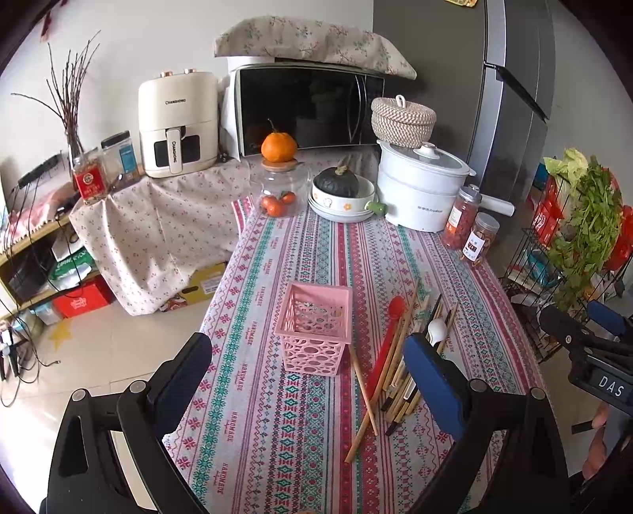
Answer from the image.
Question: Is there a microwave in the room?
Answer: Yes, a dark-fronted microwave stands at the back.

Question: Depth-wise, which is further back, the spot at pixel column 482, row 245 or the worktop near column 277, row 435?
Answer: The spot at pixel column 482, row 245.

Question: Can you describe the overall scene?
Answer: Black robotic grippers reach over a table covered with a patterned cloth in a home kitchen. A pink basket and a loose pile of utensils lie on the table, with jars, bowls and a white pot behind them. Kitchen appliances line the back, and leafy greens sit in a rack to the right.

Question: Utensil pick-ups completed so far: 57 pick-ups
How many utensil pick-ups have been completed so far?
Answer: So far, 57 pick-ups have been completed.

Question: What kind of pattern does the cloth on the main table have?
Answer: It has colourful stripes filled with small decorative motifs.

